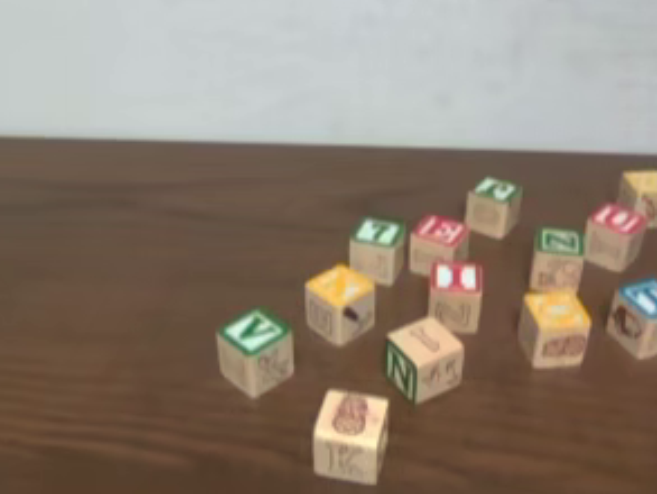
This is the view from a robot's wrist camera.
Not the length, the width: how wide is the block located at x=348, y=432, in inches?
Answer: around 1.3 in
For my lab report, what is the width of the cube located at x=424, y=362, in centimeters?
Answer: around 4.4 cm
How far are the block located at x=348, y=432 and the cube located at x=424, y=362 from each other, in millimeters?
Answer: around 60 mm
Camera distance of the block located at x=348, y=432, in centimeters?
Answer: around 33.1 cm
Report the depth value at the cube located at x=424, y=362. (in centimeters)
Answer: around 36.9 cm
